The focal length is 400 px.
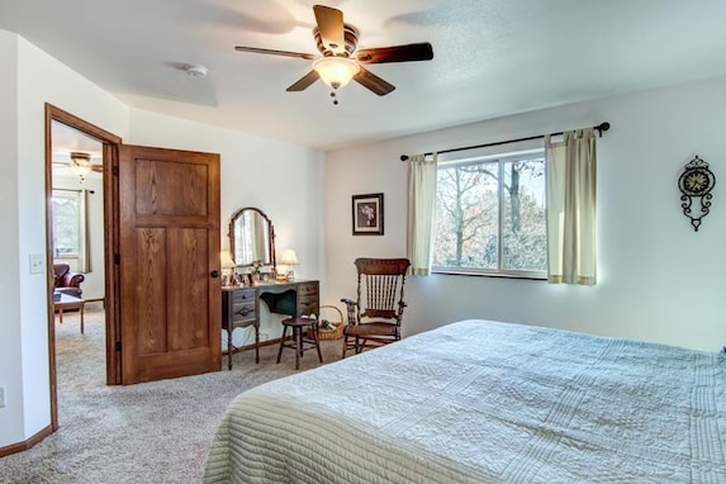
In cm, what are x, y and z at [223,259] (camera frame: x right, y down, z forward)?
(-148, 18, 432)

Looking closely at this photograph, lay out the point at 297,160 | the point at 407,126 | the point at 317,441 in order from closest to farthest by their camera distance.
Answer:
the point at 317,441
the point at 407,126
the point at 297,160

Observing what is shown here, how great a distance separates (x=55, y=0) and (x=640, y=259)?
4143 mm

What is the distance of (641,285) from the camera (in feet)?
10.3

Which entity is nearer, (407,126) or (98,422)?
(98,422)

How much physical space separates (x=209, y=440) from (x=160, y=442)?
0.30 metres

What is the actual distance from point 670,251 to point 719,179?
1.95ft

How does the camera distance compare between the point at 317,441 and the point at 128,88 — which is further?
the point at 128,88

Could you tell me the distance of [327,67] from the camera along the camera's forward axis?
2106mm

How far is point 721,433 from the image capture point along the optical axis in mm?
1117

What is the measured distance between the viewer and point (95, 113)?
3.28 m

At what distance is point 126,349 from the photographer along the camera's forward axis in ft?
11.6

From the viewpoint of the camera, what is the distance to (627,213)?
10.5 ft

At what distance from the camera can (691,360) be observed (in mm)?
1831

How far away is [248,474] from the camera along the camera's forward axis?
134 cm

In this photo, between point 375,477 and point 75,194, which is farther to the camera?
point 75,194

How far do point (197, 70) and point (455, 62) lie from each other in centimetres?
178

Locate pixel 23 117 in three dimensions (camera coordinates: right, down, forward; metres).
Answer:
(-2.09, -0.77, 2.56)

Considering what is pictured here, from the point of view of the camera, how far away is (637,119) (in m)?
3.17

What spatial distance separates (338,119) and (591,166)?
7.67ft

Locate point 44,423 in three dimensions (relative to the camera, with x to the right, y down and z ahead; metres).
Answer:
(-2.06, 1.18, 2.66)

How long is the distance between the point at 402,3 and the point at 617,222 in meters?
2.48

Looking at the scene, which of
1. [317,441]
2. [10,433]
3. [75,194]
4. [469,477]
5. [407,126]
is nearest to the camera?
[469,477]
